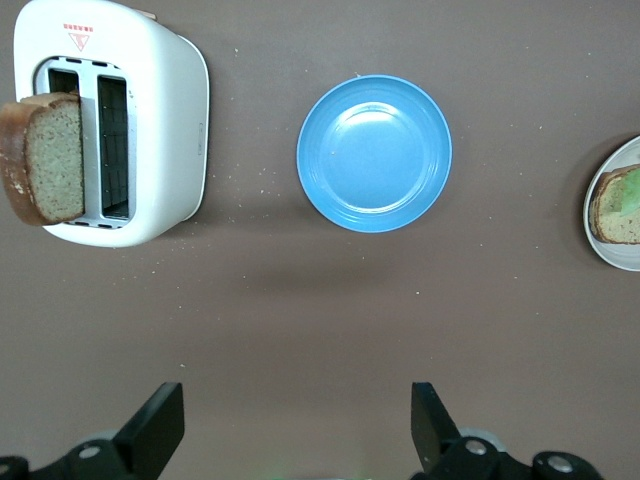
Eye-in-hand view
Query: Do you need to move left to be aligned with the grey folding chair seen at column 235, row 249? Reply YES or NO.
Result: I can't see the grey folding chair here.
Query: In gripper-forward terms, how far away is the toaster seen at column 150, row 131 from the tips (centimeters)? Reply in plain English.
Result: Moving straight along its axis, the tool tip reaches the level of the toaster seen at column 150, row 131 after 20.1 centimetres.
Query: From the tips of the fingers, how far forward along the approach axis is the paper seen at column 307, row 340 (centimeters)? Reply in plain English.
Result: I can't find the paper in this picture.
